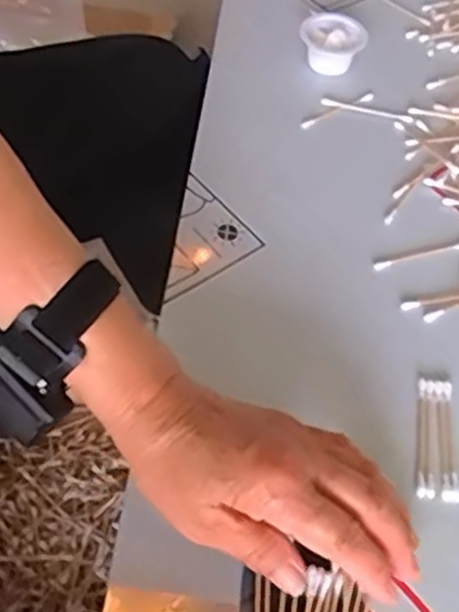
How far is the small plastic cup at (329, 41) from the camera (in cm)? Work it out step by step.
Edges: (300, 37), (368, 37)
Actual span ≈ 5.6 cm
Span in the image = 368 − 300 = 68 px
Focal length ≈ 770 px
Depth = focal length × actual span ÷ span in the image = 770 × 5.6 ÷ 68 = 63.4 cm
